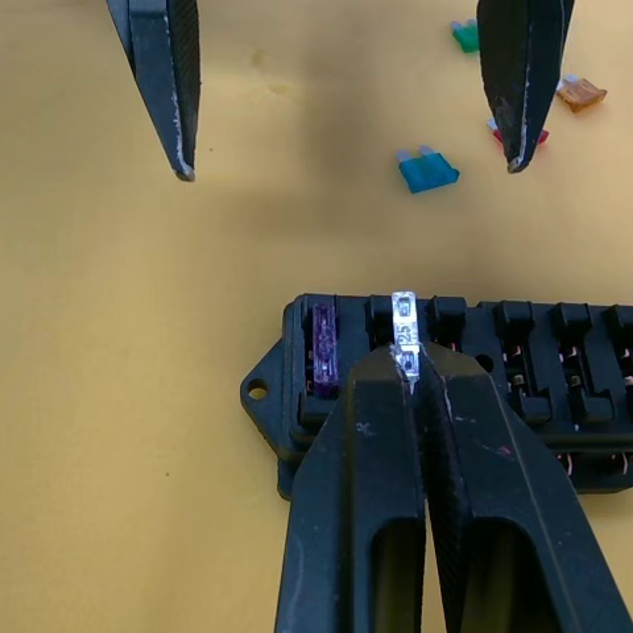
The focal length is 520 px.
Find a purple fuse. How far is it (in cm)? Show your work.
Position in the image: (325, 329)
Edges: (326, 305), (326, 397)
Size in pixels = 397 - 305 = 92 px
True size ≈ 2.2 cm
Depth = focal length × true size / size in pixels = 520 × 2.2 / 92 = 12.4 cm
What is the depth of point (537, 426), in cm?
12.4
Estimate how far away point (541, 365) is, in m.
0.13
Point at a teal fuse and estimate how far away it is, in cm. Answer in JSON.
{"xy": [427, 172], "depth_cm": 18.7}
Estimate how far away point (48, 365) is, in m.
0.14
